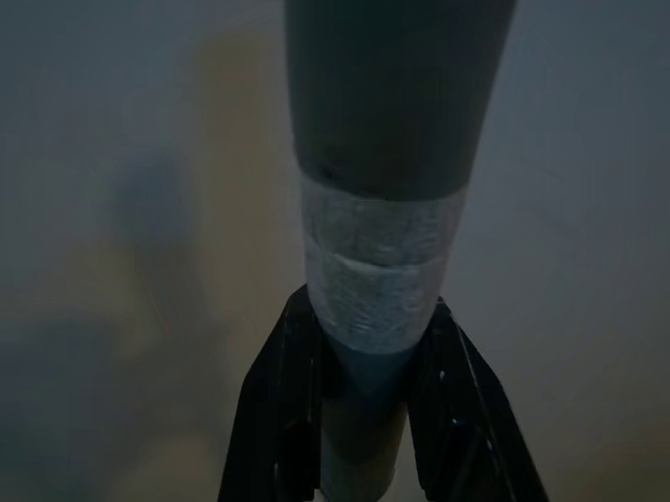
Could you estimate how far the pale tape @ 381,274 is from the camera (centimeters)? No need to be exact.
6 cm
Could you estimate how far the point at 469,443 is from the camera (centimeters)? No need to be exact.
7 cm
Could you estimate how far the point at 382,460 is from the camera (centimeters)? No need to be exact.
10 cm
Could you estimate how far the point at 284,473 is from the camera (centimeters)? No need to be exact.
6 cm
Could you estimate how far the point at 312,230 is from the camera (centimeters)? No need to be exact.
6 cm
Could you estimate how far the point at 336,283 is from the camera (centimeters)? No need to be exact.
7 cm
